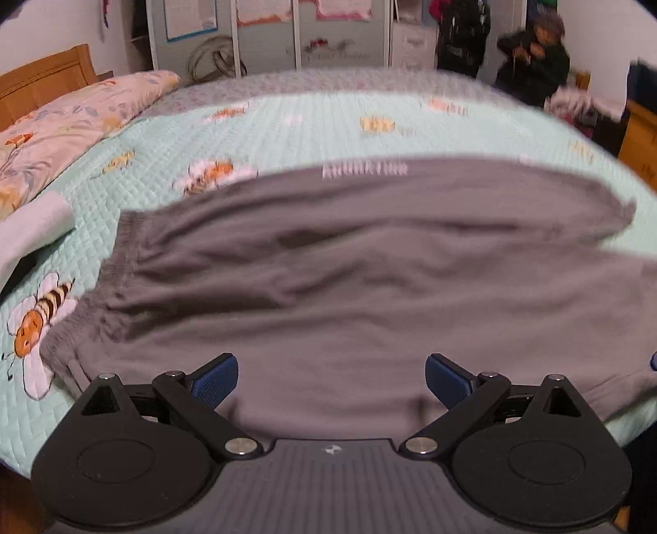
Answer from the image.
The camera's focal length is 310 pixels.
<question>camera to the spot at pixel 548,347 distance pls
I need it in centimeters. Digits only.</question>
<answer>19.1</answer>
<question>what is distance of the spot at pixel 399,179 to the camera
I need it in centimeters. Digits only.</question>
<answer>36.6</answer>
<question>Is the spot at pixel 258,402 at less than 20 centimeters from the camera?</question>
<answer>Yes</answer>
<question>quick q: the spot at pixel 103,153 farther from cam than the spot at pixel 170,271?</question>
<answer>Yes</answer>
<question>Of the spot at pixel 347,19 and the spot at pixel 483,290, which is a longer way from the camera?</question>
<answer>spot at pixel 347,19</answer>
